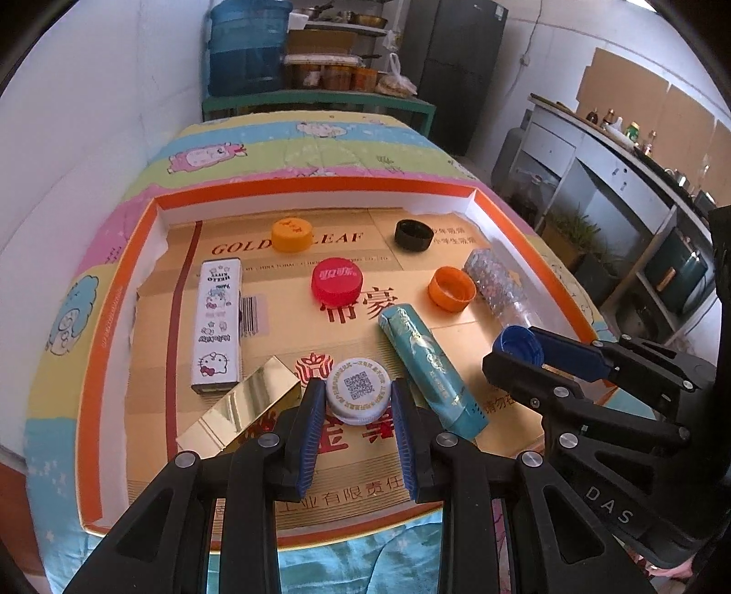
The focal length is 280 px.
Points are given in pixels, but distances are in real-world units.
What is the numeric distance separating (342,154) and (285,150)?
3.04 inches

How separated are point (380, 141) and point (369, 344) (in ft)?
1.270

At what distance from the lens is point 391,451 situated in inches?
4.71

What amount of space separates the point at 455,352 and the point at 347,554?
0.404 ft

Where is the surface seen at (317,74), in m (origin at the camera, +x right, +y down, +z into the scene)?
(-0.142, -0.806, 0.687)

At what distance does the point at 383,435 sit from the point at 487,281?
128 mm

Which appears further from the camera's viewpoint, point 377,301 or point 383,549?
point 377,301

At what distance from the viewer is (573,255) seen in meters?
0.964

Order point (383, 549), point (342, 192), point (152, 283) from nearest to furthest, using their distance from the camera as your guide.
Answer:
1. point (383, 549)
2. point (152, 283)
3. point (342, 192)

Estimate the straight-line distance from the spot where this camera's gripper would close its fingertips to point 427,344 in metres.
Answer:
0.042

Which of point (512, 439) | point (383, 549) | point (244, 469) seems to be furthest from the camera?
point (512, 439)

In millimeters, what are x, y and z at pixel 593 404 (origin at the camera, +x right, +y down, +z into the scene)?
(88, 34, 75)

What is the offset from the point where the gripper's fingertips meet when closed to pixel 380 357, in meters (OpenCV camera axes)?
(0.011, -0.012, 0.018)

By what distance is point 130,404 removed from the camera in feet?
0.346

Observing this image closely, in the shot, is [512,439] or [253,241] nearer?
[512,439]

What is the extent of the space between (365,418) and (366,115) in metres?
0.653

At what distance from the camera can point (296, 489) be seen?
0.063 metres

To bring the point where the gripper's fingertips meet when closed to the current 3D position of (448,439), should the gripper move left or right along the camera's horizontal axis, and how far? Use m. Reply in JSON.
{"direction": "right", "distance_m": 0.027}

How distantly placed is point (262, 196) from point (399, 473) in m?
0.212

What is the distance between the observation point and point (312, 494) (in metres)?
0.102

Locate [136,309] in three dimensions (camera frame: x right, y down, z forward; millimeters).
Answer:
(-138, -3, 135)

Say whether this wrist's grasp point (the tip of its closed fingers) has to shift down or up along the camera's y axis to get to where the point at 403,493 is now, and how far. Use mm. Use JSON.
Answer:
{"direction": "down", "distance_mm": 46}

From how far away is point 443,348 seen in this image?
0.159 m

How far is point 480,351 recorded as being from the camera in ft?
0.532

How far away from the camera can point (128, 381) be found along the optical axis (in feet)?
0.365

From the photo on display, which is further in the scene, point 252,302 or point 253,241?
point 253,241

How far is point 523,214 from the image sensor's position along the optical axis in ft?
4.132
